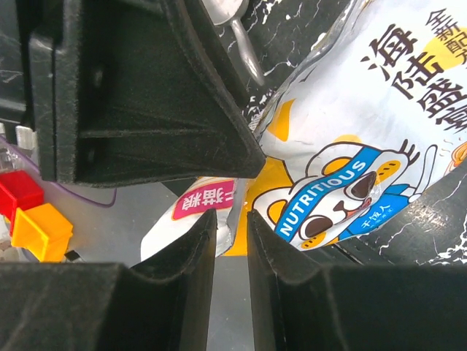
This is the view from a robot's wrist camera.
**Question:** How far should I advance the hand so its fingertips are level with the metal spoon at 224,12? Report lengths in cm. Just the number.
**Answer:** 33.9

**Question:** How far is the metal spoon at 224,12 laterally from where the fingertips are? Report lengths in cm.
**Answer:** left 1.2

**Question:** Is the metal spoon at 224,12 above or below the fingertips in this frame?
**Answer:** above

